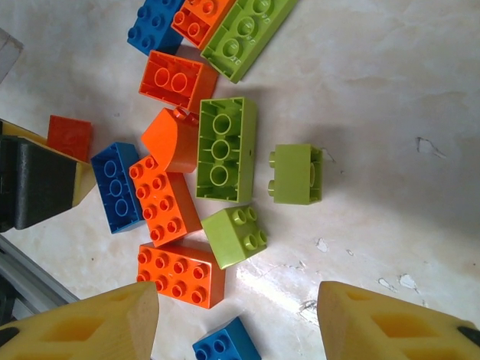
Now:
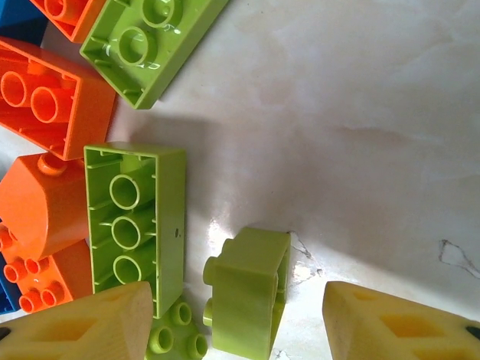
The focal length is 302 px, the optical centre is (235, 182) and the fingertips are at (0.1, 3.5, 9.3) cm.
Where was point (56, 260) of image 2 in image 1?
[170, 182]
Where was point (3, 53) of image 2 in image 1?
[158, 60]
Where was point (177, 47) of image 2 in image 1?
[252, 48]
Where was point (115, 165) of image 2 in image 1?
[214, 115]
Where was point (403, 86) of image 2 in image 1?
[381, 52]
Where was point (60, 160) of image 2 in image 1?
[184, 112]
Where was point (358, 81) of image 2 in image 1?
[356, 53]
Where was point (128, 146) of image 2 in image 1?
[225, 98]
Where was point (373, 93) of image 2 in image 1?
[365, 58]
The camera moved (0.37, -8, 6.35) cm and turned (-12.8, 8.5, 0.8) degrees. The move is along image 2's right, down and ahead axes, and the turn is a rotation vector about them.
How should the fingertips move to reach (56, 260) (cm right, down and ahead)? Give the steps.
In image 1: (170, 182)
Lens distortion: small
Without the rotation = (170, 182) rotated by (12.8, -8.5, -0.8) degrees = (118, 113)
Disparity in y = 113 - 260 = -147 px
Pixels from centre = 113 - 182 = -69 px
Depth = (focal length * move down - pixels from centre * move ahead) / disparity = (302 * (-8) - (-69) * 6.35) / (-147) = (-2416 - (-438.15)) / (-147) = -1977.85 / (-147) = 13.5 cm
Right of the camera = (x - centre x) * depth / focal length = (56 - 235) * 13.5 / 302 = -8.0 cm
Down from the camera = (y - centre y) * depth / focal length = (260 - 182) * 13.5 / 302 = 3.5 cm
From the fingertips = (right, down, depth) - fingertips = (-8.0, 3.5, 13.5) - (0.1, 3.5, 9.3) = (-8.1, 0.0, 4.2) cm
Between the fingers? no
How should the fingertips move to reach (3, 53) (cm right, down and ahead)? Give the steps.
In image 1: (158, 60)
Lens distortion: small
Without the rotation = (158, 60) rotated by (12.8, -8.5, -0.8) degrees = (91, -36)
Disparity in y = -36 - 53 = -89 px
Pixels from centre = -36 - 182 = -218 px
Depth = (focal length * move down - pixels from centre * move ahead) / disparity = (302 * (-8) - (-218) * 6.35) / (-89) = (-2416 - (-1384.3)) / (-89) = -1031.7 / (-89) = 11.6 cm
Right of the camera ~ -9.0 cm
Down from the camera ~ -5.1 cm
From the fingertips = (right, down, depth) - fingertips = (-9.0, -5.1, 11.6) - (0.1, 3.5, 9.3) = (-9.1, -8.6, 2.3) cm
Between the fingers? no
